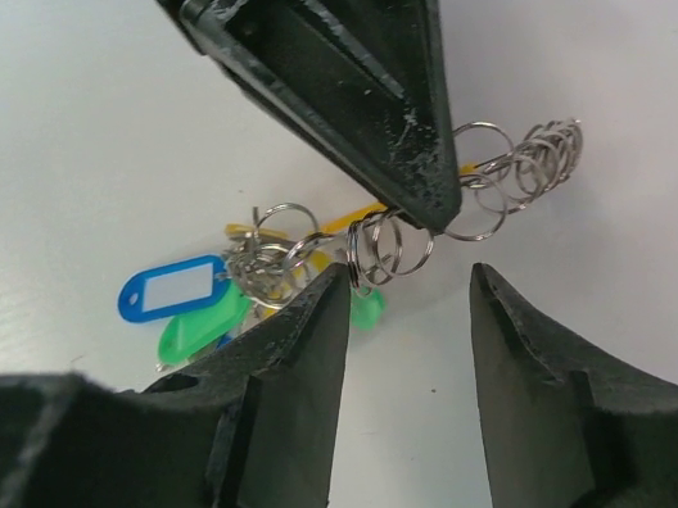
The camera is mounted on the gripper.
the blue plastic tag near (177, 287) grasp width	2 cm
